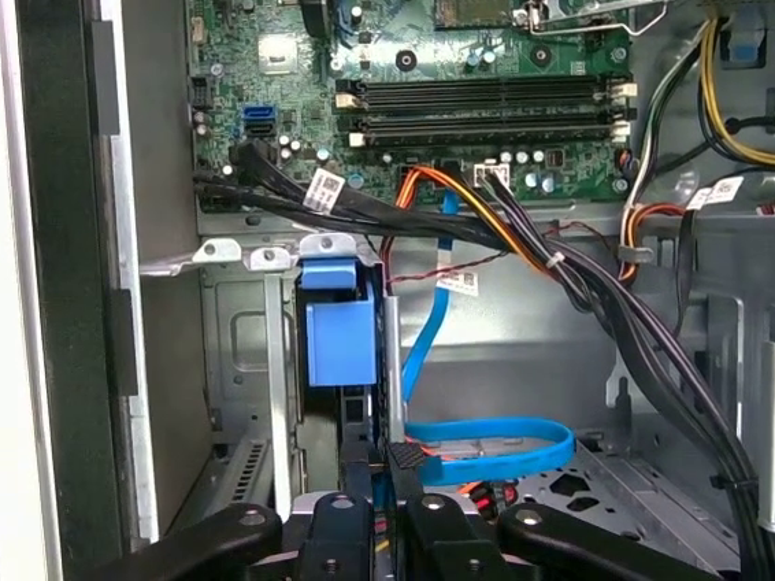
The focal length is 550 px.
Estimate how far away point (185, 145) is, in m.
0.289
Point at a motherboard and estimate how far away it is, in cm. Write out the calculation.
Pixel: (363, 52)
Opposite edges: (189, 63), (629, 63)
Size in the image = 629 - 189 = 440 px
Actual size ~ 24.5 cm
Depth = focal length * actual size / size in the image = 550 * 24.5 / 440 = 30.6 cm
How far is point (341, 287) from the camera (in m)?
0.167
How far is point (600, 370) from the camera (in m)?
0.331
